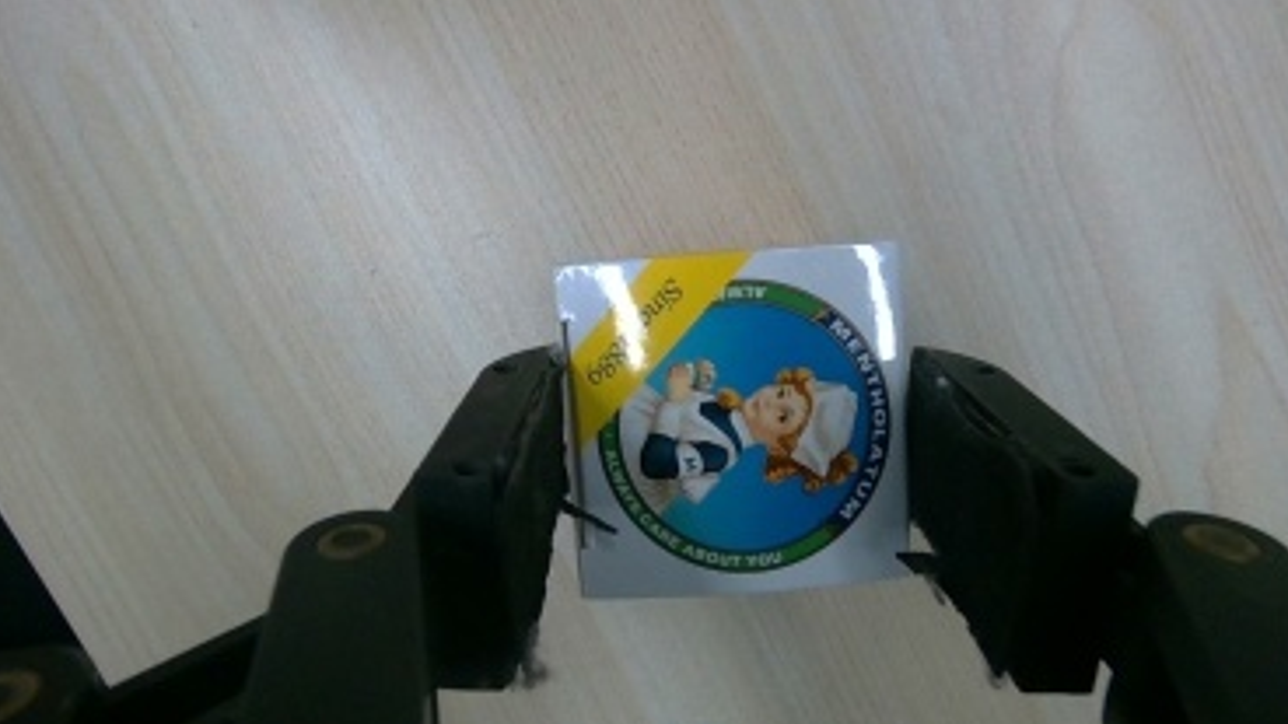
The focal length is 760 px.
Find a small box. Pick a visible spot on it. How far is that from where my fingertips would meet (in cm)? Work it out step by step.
Where the fingertips would meet: pixel (727, 400), depth: about 11.2 cm
Small box: pixel (733, 348), depth: about 9.6 cm
Forward = object depth - fingertip depth = 9.6 - 11.2 = -1.6 cm
Right of the fingertips: about -0.1 cm
Down from the fingertips: about -0.8 cm
Distance = sqrt(forward^2 + right^2 + down^2) = sqrt((-1.6)^2 + (-0.1)^2 + (-0.8)^2) = 1.8 cm
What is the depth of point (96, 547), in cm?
16.7
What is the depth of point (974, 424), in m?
0.079
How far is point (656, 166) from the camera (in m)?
0.155
